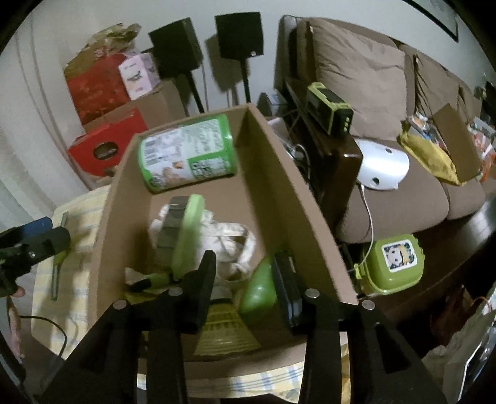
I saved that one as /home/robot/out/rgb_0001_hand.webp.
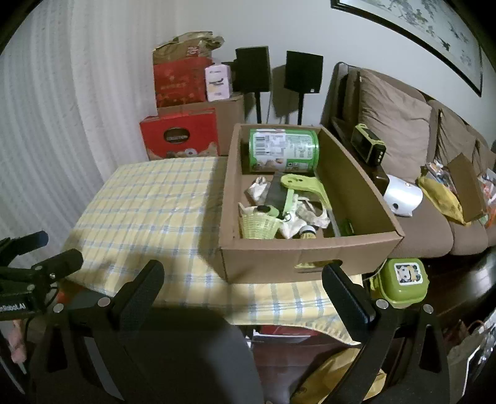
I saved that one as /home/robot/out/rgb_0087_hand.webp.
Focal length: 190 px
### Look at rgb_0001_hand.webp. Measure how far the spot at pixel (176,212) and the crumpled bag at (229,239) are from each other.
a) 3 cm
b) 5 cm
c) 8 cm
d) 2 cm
c

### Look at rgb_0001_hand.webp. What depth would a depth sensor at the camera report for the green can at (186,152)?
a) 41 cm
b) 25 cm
b

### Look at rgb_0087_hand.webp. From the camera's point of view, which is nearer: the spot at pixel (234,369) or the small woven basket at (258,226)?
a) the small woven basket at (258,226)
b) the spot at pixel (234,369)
b

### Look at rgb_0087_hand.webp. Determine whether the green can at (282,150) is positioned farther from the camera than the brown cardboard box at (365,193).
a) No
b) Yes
b

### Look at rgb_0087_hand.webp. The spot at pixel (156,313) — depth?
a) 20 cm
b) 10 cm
a

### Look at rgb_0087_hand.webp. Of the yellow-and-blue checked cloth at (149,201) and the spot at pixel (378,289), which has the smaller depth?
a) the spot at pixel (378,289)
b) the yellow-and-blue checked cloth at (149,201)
b

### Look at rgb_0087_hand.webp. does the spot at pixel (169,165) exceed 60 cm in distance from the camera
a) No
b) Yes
a

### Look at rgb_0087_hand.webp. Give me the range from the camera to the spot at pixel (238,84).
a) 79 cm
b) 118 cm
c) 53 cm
a

